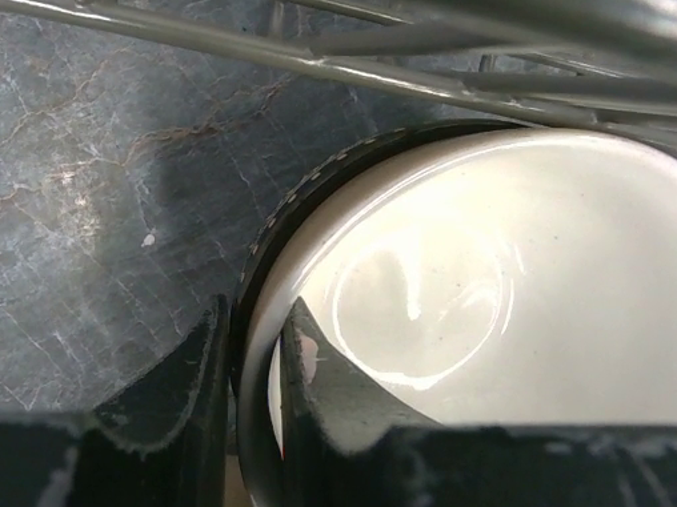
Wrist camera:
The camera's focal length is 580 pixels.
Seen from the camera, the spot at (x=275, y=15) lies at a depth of 16.8 cm.
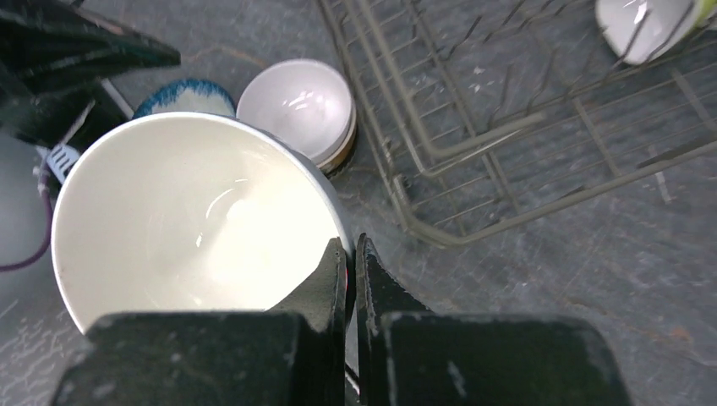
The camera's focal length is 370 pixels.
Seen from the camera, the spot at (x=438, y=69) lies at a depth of 45.5 cm.
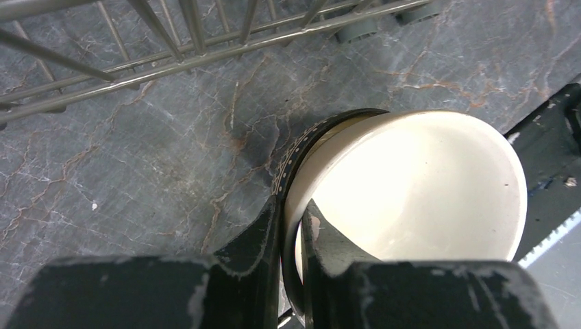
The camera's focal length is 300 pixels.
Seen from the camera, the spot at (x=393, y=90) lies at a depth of 23.7 cm.
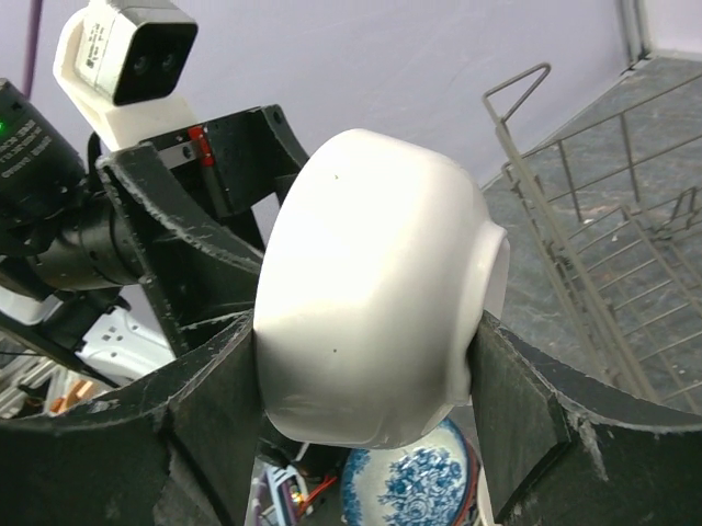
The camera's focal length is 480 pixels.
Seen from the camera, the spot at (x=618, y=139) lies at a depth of 65.0 cm.
